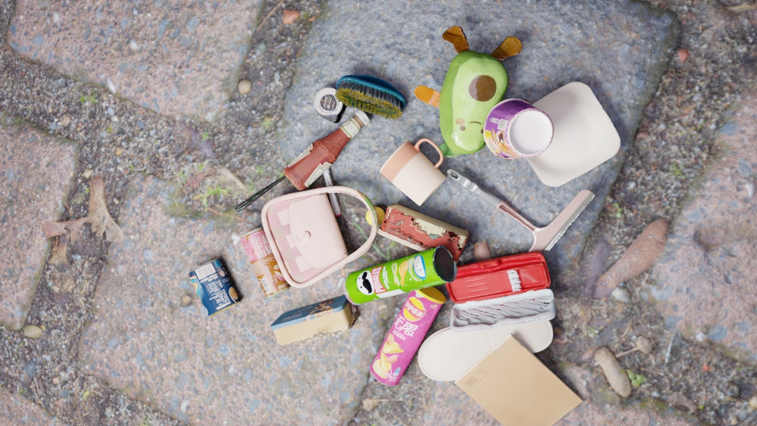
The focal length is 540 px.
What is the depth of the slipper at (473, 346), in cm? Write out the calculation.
Edge pixels: (417, 354), (550, 344)
Actual span parallel to the image plane ≈ 26.5 cm
Span in pixels = √((550 - 417)² + (354 - 344)²) = 133 px
Distance from the camera = focal length × actual span / span in pixels = 540 × 26.5 / 133 = 107.6 cm
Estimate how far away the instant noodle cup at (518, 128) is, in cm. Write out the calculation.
Edge pixels: (483, 130), (553, 130)
Actual span parallel to the image plane ≈ 12.6 cm
Span in pixels = 553 - 483 = 70 px
Distance from the camera = focal length × actual span / span in pixels = 540 × 12.6 / 70 = 97.2 cm
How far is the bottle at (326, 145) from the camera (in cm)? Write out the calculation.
Edge pixels: (291, 183), (366, 113)
Actual span parallel to the image plane ≈ 20.9 cm
Span in pixels = √((366 - 291)² + (183 - 113)²) = 103 px
Distance from the camera = focal length × actual span / span in pixels = 540 × 20.9 / 103 = 109.6 cm
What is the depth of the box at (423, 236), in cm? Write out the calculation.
Edge pixels: (384, 218), (463, 249)
Actual span parallel to the image plane ≈ 16.9 cm
Span in pixels = √((463 - 384)² + (249 - 218)²) = 85 px
Distance from the camera = focal length × actual span / span in pixels = 540 × 16.9 / 85 = 107.4 cm
